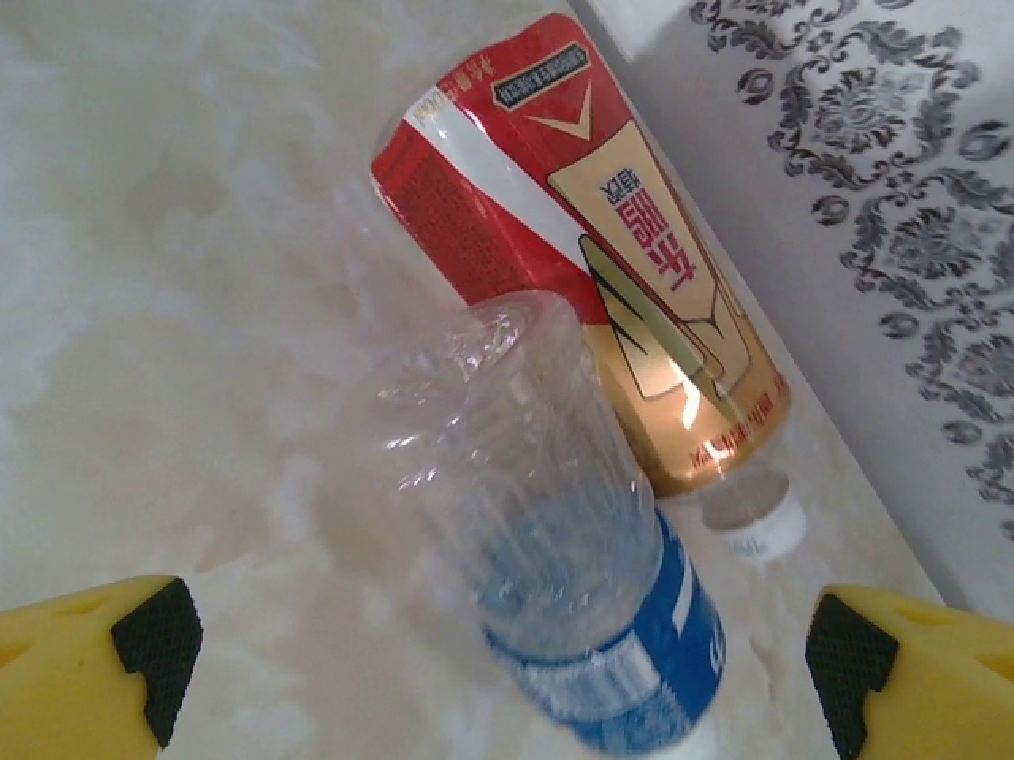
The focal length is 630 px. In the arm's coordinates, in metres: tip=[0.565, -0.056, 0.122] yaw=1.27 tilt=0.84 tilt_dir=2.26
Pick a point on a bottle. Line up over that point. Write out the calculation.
Bottle: at (498, 442)
Going straight down, the gripper lands at: (319, 567)
Gap right in the picture ≈ 0.024 m
Gap up in the picture ≈ 0.031 m
Picture right, in the arm's axes = (cos(yaw), sin(yaw)) = (cos(1.27), sin(1.27)) = (0.296, 0.955)
Picture up, in the arm's axes = (-sin(yaw), cos(yaw)) = (-0.955, 0.296)
Move = gap right × picture right + gap up × picture up = 0.024 × (0.296, 0.955) + 0.031 × (-0.955, 0.296) = (-0.023, 0.032) m
Target = tip + move = (0.565, -0.056) + (-0.023, 0.032) = (0.542, -0.024) m
Distance to move = √((-0.023)² + 0.032²) = 0.039 m
Lined up to begin with (within 0.02 m)? 0.039 ≥ 0.02, so no
